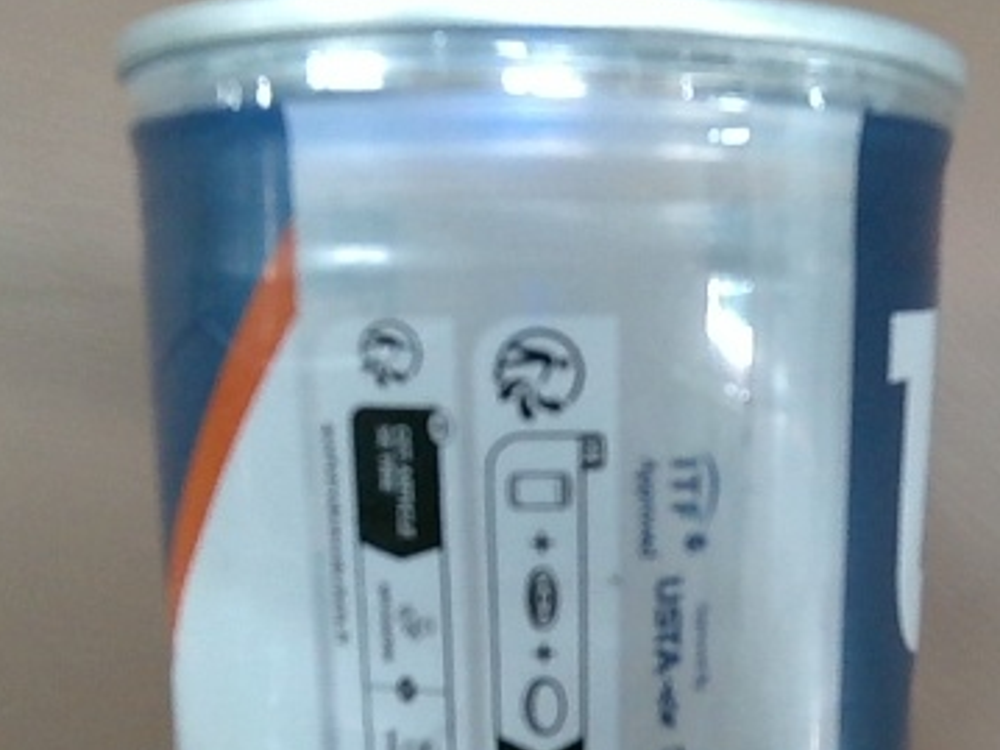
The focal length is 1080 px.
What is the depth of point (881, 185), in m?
0.09
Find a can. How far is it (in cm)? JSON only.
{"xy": [544, 280], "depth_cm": 7.9}
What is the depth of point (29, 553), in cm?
23.1
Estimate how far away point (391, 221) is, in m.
0.08
